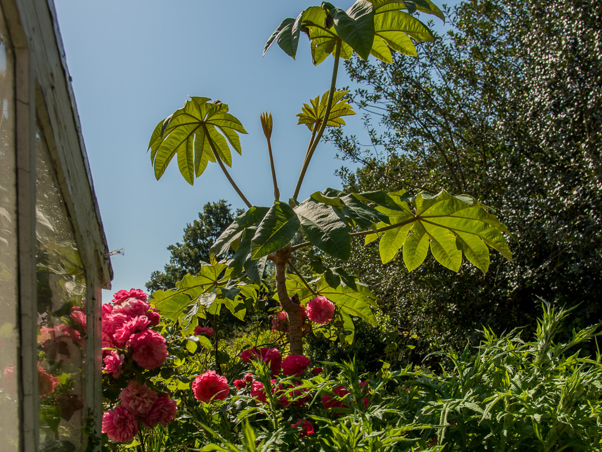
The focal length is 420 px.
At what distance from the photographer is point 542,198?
420 centimetres

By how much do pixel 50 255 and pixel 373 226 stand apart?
2.44 ft

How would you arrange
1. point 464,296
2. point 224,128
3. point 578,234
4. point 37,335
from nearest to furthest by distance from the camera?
point 37,335 < point 224,128 < point 578,234 < point 464,296

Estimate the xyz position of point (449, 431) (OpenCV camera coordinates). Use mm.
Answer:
(316, 438, 900)

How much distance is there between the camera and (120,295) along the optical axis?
197 cm

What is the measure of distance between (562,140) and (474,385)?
13.0 feet

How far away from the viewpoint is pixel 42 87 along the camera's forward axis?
76 cm

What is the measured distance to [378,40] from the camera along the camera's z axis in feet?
5.57

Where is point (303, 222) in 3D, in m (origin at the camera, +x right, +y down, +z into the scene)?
(0.00, -0.01, 1.11)

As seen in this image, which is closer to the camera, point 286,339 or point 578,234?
point 286,339

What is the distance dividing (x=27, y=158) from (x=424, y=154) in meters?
5.49

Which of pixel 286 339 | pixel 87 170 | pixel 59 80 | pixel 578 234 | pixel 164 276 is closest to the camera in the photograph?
pixel 59 80

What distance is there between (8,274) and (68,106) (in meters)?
0.52

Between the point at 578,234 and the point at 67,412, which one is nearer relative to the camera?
the point at 67,412

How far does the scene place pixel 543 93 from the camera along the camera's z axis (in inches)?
169

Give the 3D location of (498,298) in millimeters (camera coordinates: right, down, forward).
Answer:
(2140, 780, 4578)

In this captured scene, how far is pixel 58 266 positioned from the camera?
2.93ft

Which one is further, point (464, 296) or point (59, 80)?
point (464, 296)

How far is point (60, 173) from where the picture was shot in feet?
2.97

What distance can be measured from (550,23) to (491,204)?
6.33ft

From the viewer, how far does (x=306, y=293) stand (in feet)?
6.52

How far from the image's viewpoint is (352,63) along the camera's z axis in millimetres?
5794

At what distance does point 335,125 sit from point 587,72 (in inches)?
131
